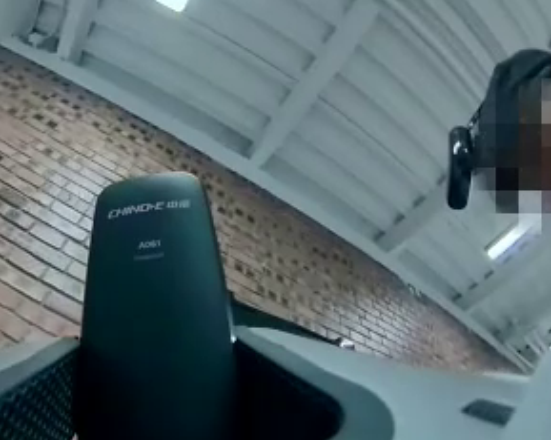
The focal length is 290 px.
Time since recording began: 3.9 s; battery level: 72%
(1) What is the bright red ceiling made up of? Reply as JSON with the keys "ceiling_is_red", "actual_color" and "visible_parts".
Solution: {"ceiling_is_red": false, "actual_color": "white or pale grey", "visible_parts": ["beams", "panels", "lights"]}
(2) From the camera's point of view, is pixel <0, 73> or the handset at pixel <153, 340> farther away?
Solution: Pixel <0, 73> is more distant.
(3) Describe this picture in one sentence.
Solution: A tilted, upward-looking view shows a dark device with lettering on it in front of a brick wall, with a pale beamed ceiling above and a person's blurred face at the right edge.
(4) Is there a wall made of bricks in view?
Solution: Yes, there is.
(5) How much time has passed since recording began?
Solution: 3.9 s
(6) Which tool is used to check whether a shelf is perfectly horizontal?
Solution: A spirit level
